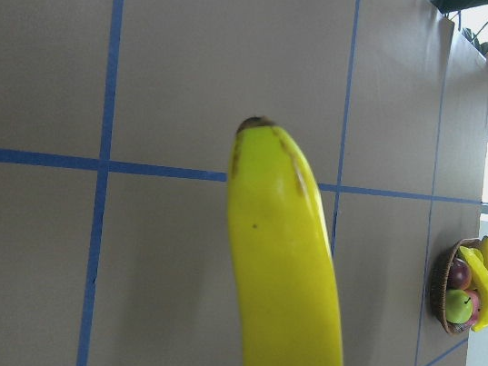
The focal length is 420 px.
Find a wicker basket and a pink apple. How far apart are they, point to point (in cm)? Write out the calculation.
Wicker basket: pixel (439, 275), depth: about 96.0 cm
Pink apple: pixel (459, 272), depth: about 95.0 cm
Offset across the image: about 4.1 cm
Depth offset = 96.0 - 95.0 = 1.0 cm
Straight-line distance = sqrt(offset across the image^2 + depth offset^2) = sqrt(4.1^2 + 1.0^2) = 4.2 cm
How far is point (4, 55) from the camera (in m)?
0.309
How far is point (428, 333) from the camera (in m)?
0.981
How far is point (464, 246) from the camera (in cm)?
104.5
